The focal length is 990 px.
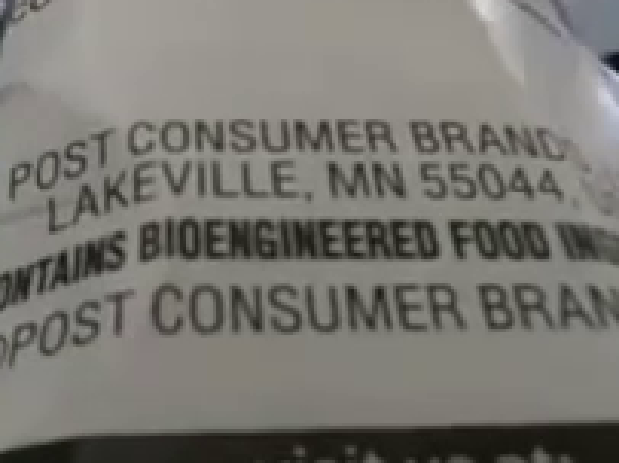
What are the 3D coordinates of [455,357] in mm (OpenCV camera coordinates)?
(9, 8, 66)

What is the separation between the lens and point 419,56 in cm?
8.4

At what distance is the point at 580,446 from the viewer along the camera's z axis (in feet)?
0.207

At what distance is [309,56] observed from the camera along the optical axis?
0.083 meters

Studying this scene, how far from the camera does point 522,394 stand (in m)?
0.065

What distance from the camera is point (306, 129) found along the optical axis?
3.04 inches

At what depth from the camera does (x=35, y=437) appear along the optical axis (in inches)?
2.40

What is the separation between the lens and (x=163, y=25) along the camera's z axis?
85mm

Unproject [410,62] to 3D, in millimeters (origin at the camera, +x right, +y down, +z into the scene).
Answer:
(8, -14, 84)

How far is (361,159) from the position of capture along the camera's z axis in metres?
0.076

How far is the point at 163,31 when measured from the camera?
84 mm
